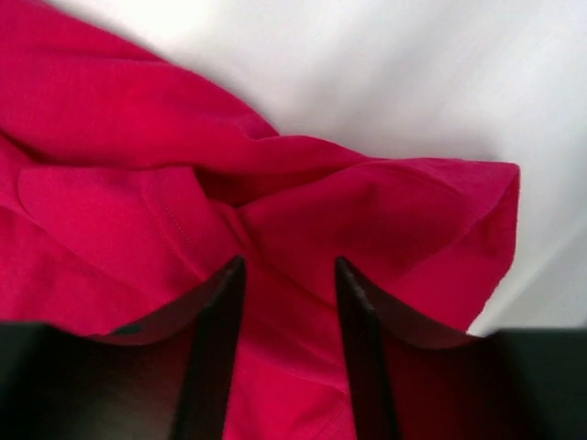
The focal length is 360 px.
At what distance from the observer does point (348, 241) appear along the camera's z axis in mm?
156

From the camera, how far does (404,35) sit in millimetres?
160

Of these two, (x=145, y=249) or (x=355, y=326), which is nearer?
(x=355, y=326)

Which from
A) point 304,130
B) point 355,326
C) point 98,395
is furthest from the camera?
point 304,130

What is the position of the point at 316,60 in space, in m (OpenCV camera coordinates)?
(0.010, -0.072, 0.162)

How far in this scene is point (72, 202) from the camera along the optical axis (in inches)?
5.81

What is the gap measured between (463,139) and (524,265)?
7.4 cm

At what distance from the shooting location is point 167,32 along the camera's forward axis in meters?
0.158

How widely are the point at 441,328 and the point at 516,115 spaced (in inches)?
5.41

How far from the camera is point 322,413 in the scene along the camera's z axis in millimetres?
195

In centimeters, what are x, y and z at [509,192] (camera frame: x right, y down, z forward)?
(9.4, -1.2, 15.7)

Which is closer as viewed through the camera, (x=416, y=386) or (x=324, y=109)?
(x=416, y=386)

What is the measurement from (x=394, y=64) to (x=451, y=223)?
0.077 meters

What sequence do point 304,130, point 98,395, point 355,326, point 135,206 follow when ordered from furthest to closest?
point 304,130, point 135,206, point 355,326, point 98,395

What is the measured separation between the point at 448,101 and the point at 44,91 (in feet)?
0.586

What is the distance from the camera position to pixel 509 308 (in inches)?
7.42

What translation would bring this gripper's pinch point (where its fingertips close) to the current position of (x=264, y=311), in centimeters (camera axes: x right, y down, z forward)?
(-1.1, 2.5, 1.8)

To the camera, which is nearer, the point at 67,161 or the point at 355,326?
the point at 355,326

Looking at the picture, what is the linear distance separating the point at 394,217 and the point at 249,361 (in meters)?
0.108

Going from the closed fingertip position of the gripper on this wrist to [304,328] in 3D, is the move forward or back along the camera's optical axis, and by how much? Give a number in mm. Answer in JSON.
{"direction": "forward", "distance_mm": 23}

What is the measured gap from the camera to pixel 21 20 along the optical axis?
14.8 cm

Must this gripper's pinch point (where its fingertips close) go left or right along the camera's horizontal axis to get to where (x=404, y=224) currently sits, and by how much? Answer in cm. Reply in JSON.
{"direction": "right", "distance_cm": 4.8}

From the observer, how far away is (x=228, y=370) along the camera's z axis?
0.103 m

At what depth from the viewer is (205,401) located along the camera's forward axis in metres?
0.077

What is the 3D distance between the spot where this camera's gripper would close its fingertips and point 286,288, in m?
0.025

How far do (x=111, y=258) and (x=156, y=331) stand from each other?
0.096 meters

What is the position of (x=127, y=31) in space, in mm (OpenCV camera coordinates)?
(-74, -84, 158)
